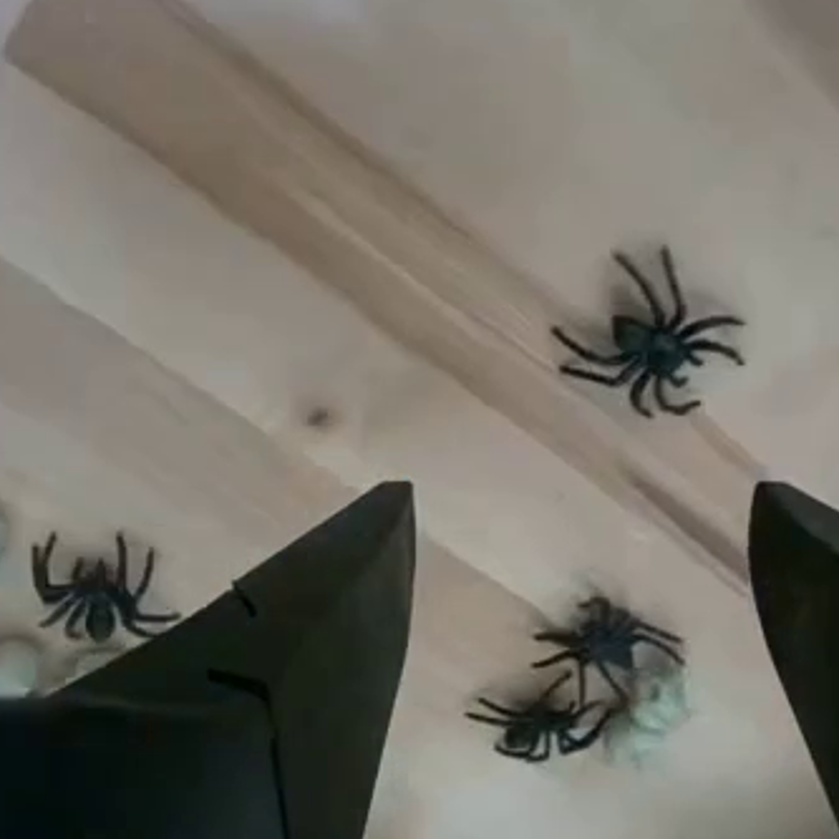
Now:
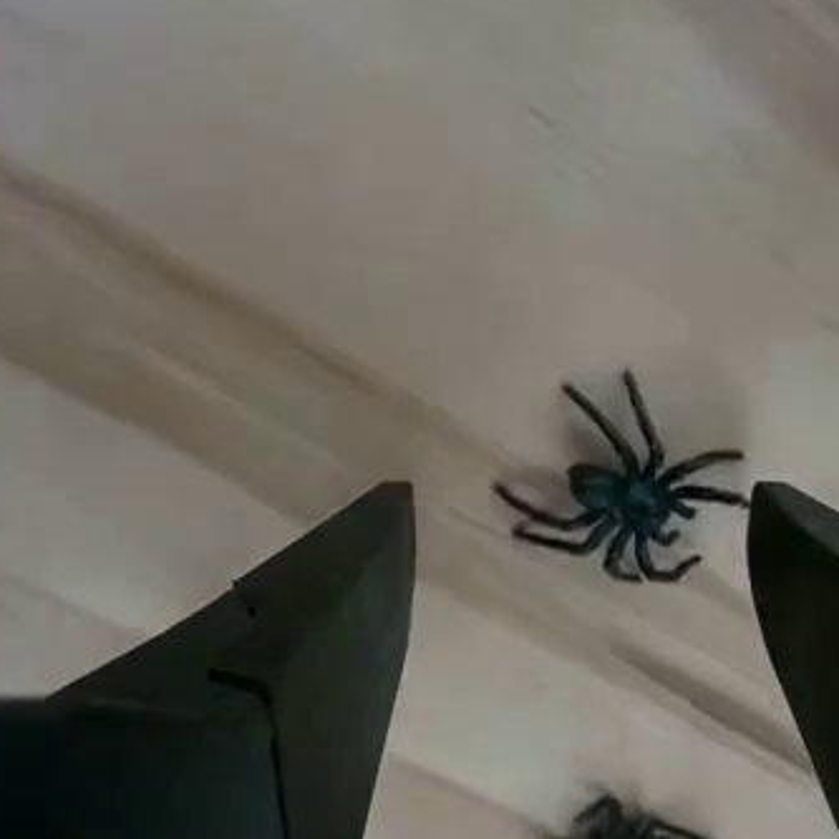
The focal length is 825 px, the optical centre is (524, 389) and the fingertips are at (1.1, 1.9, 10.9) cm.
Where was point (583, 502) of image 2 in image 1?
[619, 345]
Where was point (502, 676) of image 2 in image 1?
[533, 485]
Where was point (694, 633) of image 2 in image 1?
[686, 465]
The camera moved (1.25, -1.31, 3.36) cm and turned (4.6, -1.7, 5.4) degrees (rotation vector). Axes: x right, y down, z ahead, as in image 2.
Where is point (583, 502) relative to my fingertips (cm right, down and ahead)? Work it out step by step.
Match in image 1: (619, 345)
Lens distortion: small
Corrected for the turn = (619, 345) rotated by (-4.6, 1.7, -5.4) degrees = (642, 401)
Disparity in y = 401 − 502 = -101 px
Pixels from centre = 401 − 389 = 12 px
Depth = (focal length × move down − pixels from centre × move ahead) / disparity = (825 × (-1.31) − 12 × 3.36) / (-101) = (-1080.75 − 40.32) / (-101) = -1121.07 / (-101) = 11.1 cm
Right of the camera = (x − centre x) × depth / focal length = (583 − 524) × 11.1 / 825 = 0.8 cm
Down from the camera = (y − centre y) × depth / focal length = (502 − 389) × 11.1 / 825 = 1.5 cm
From the fingertips = (right, down, depth) − fingertips = (0.8, 1.5, 11.1) − (1.1, 1.9, 10.9) = (-0.3, -0.4, 0.2) cm
Between the fingers? yes
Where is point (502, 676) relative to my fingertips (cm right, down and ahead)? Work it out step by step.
Match in image 1: (533, 485)
Lens distortion: small
Corrected for the turn = (533, 485) rotated by (-4.6, 1.7, -5.4) degrees = (570, 550)
Disparity in y = 550 − 676 = -126 px
Pixels from centre = 550 − 389 = 161 px
Depth = (focal length × move down − pixels from centre × move ahead) / disparity = (825 × (-1.31) − 161 × 3.36) / (-126) = (-1080.75 − 540.96) / (-126) = -1621.71 / (-126) = 12.9 cm
Right of the camera = (x − centre x) × depth / focal length = (502 − 524) × 12.9 / 825 = -0.3 cm
Down from the camera = (y − centre y) × depth / focal length = (676 − 389) × 12.9 / 825 = 4.5 cm
From the fingertips = (right, down, depth) − fingertips = (-0.3, 4.5, 12.9) − (1.1, 1.9, 10.9) = (-1.4, 2.6, 2.0) cm
Between the fingers? no
